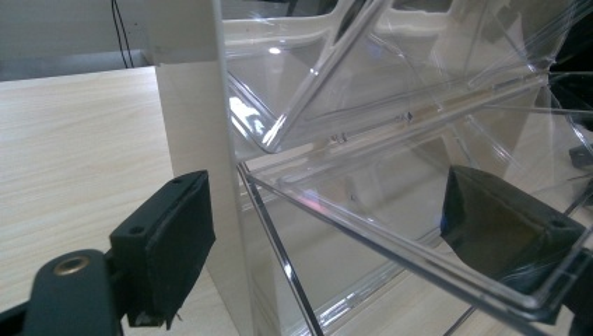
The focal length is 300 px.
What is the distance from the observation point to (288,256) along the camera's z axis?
21.8 centimetres

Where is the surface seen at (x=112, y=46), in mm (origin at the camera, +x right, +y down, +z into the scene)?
(-786, -518, 1285)

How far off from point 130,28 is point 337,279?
4.799ft

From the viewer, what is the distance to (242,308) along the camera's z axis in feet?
0.511

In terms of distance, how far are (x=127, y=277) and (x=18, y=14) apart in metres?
1.486

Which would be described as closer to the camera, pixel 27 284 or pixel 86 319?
pixel 86 319

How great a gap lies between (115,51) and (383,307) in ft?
4.934

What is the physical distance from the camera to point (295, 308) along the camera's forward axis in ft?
0.630

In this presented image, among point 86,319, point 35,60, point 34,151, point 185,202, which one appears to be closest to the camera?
point 86,319

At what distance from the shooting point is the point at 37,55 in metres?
1.160

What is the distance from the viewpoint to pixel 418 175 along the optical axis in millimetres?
307

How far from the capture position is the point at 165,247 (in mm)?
69

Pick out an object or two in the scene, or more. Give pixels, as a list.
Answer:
- white side wall (199, 140)

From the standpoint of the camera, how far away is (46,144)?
27.0cm

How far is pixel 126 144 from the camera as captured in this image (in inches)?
11.19

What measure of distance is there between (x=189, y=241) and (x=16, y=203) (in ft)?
0.739

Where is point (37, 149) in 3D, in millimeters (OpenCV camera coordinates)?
(-228, -17, 264)

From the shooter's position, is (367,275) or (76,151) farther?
(76,151)
